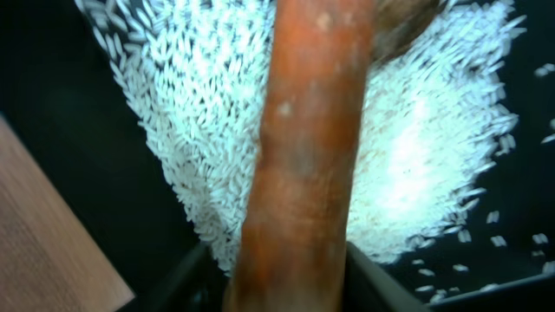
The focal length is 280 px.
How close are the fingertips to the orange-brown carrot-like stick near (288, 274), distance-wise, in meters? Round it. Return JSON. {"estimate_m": 0.02}
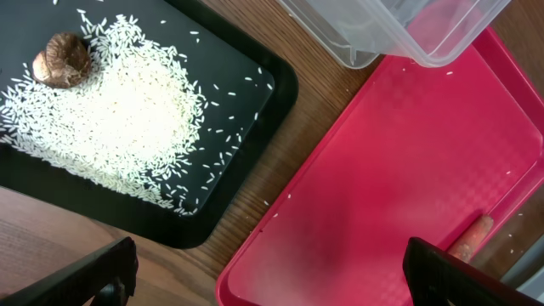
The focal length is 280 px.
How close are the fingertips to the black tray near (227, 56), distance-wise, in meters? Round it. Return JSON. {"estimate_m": 0.19}
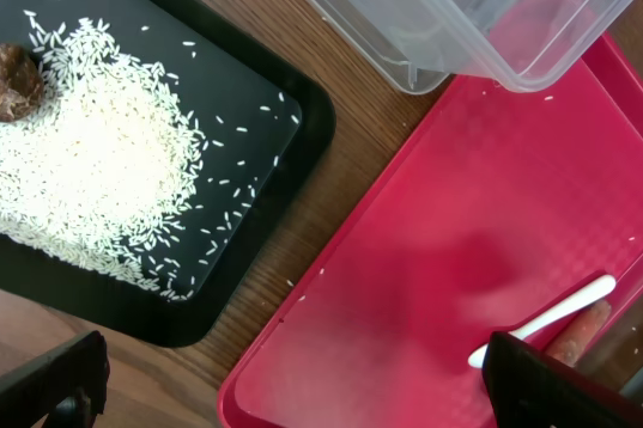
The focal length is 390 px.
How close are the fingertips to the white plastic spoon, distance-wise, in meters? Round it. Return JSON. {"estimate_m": 0.39}
